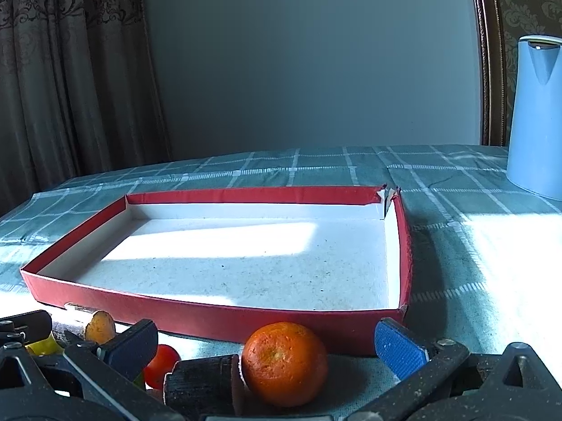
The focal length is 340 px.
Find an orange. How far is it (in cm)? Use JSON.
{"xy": [284, 359], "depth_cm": 15.4}
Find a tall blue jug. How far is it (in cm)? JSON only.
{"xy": [542, 116], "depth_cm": 32.7}
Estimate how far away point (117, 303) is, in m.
0.22
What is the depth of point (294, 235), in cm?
33.1
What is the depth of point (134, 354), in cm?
10.3
